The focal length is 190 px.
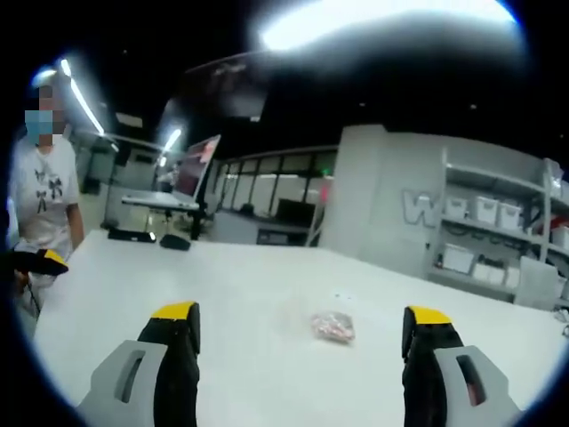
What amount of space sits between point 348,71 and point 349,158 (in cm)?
140.9

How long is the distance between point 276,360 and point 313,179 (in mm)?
3611

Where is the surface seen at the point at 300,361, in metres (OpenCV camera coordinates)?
(0.006, 0.177, 0.188)

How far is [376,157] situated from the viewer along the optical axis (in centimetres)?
253.6

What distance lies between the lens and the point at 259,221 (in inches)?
93.23

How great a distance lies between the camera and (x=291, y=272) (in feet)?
1.837

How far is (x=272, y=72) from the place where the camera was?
0.492 meters

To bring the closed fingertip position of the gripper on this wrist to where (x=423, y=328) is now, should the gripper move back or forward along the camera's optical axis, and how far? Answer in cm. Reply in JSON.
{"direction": "back", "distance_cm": 6.1}

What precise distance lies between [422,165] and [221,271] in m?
2.657

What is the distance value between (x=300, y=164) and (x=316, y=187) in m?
0.737

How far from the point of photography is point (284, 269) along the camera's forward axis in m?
0.567

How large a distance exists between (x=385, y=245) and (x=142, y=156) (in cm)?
508.6

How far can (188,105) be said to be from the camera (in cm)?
58.1

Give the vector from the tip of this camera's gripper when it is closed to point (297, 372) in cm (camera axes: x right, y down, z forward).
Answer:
(-0.9, 12.1, 3.9)

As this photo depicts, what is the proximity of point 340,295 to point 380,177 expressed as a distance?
2432 millimetres

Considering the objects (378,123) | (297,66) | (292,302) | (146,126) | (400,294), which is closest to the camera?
(292,302)

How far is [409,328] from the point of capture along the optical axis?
0.079 m

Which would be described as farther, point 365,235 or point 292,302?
point 365,235

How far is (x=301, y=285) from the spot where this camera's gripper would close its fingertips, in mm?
363

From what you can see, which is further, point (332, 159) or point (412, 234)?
point (332, 159)

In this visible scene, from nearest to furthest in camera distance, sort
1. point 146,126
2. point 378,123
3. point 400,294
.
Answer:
point 400,294 → point 378,123 → point 146,126

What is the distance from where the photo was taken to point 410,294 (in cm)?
51.5

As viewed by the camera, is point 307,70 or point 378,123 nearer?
point 307,70

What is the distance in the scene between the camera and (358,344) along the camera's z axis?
239mm

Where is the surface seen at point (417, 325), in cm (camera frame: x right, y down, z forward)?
(6.4, 5.5, 7.2)

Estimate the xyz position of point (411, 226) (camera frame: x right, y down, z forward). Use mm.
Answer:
(1473, 74, 2077)

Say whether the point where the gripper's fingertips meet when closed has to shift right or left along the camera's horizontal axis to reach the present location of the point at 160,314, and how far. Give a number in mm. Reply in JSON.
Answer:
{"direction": "left", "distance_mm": 84}
